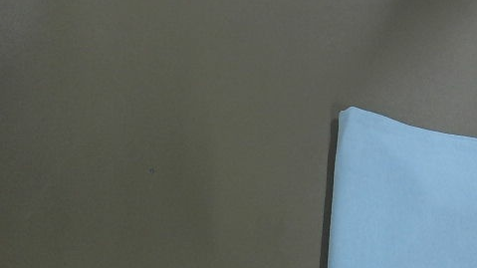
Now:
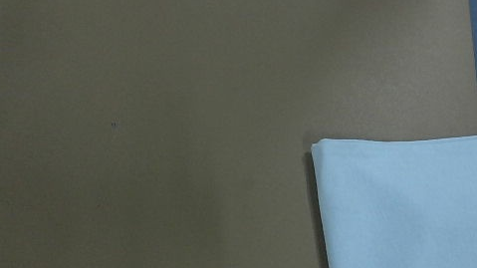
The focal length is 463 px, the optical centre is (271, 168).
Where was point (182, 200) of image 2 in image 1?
[218, 246]
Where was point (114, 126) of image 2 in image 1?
[152, 172]
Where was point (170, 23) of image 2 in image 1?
[206, 71]
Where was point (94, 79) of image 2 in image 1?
[134, 126]
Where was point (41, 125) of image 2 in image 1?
[83, 170]
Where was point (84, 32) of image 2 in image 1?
[124, 80]
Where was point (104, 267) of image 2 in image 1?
out of view
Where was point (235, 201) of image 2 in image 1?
[268, 247]
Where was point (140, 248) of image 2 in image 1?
out of view
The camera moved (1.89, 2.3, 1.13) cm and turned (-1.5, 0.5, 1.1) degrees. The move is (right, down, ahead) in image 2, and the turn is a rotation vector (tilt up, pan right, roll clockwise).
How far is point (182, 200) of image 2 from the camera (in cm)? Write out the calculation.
Same point in image 1: (218, 246)
Lens distortion: small
With the camera's turn undone = (218, 246) rotated by (1.5, -0.5, -1.1) degrees = (216, 235)
Parallax in y = 235 − 200 = 35 px
Pixels from centre = 235 − 168 = 67 px
Depth = (focal length × move down − pixels from centre × move ahead) / parallax = (463 × 2.3 − 67 × 1.13) / 35 = (1064.9 − 75.71) / 35 = 989.19 / 35 = 28.3 cm
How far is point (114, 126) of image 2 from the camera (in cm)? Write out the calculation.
Same point in image 1: (152, 172)
Lens distortion: small
With the camera's turn undone = (152, 172) rotated by (1.5, -0.5, -1.1) degrees = (148, 162)
Parallax in y = 162 − 126 = 36 px
Pixels from centre = 162 − 168 = -6 px
Depth = (focal length × move down − pixels from centre × move ahead) / parallax = (463 × 2.3 − (-6) × 1.13) / 36 = (1064.9 − (-6.78)) / 36 = 1071.68 / 36 = 29.8 cm
